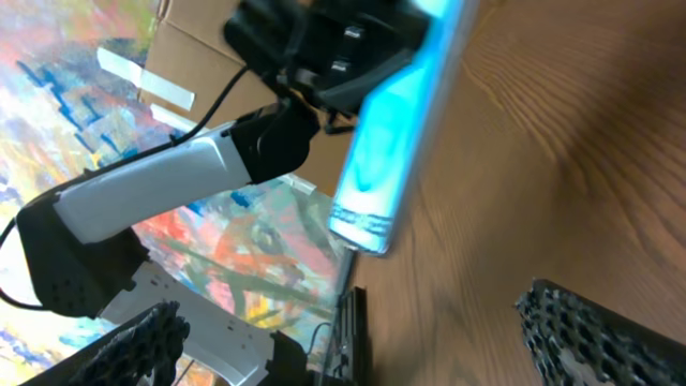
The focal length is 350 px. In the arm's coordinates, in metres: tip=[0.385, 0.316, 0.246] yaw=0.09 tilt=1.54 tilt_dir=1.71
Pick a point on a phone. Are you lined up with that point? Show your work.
Phone: at (401, 110)
Where the gripper would land, going straight down: below the picture
Offset right in the picture ~ 0.044 m
Offset up in the picture ~ 0.084 m
Picture right, in the arm's axes = (cos(yaw), sin(yaw)) = (cos(0.09), sin(0.09)) = (0.996, 0.090)
Picture up, in the arm's axes = (-sin(yaw), cos(yaw)) = (-0.090, 0.996)
Move = offset right * picture right + offset up * picture up = 0.044 * (0.996, 0.090) + 0.084 * (-0.090, 0.996) = (0.036, 0.088) m
Target = tip + move = (0.385, 0.316) + (0.036, 0.088) = (0.421, 0.404) m
Length of the move = sqrt(0.036**2 + 0.088**2) = 0.095 m
Lined up (within 0.02 m)? 0.095 >= 0.02, so no
